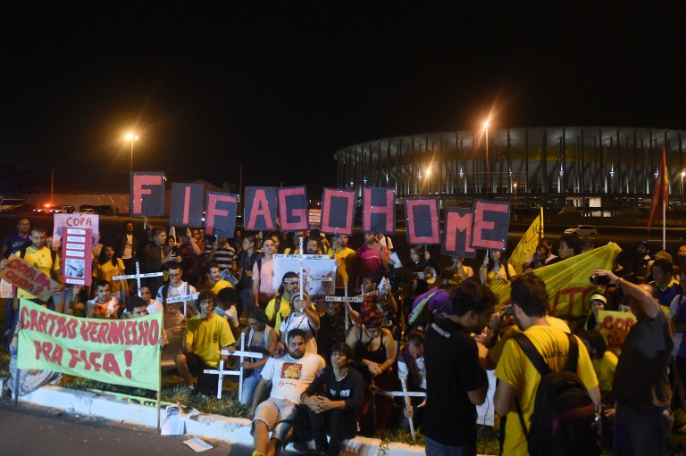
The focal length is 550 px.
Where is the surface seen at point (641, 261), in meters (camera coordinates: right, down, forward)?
(4.82, 0.55, 8.87)

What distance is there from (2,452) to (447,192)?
5197 cm

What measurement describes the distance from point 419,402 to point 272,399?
5.07ft

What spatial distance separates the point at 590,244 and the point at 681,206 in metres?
44.1

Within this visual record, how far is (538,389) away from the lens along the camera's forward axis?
3.13 meters

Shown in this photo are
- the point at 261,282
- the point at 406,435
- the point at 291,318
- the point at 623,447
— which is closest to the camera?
the point at 623,447

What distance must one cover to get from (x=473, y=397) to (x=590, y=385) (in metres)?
0.72

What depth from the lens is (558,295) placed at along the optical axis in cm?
624

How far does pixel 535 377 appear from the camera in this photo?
3244 millimetres

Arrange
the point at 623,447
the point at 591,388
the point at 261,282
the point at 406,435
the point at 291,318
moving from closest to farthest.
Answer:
the point at 591,388 < the point at 623,447 < the point at 406,435 < the point at 291,318 < the point at 261,282

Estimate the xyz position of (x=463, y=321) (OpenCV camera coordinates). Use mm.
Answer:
(780, 609, 3572)

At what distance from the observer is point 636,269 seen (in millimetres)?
8750

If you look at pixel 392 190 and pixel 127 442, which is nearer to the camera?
pixel 127 442

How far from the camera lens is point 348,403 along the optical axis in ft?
17.1

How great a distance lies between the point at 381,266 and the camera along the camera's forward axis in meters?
8.82

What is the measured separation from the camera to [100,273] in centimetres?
935

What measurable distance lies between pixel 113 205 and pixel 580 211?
41993mm

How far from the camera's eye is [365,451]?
5.24 meters

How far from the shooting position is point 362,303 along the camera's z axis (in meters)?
6.61

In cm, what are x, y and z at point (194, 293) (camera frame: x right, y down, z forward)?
(-201, 88, 742)

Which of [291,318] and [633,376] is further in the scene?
[291,318]

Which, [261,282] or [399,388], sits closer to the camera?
[399,388]

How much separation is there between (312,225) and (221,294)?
7.28 m
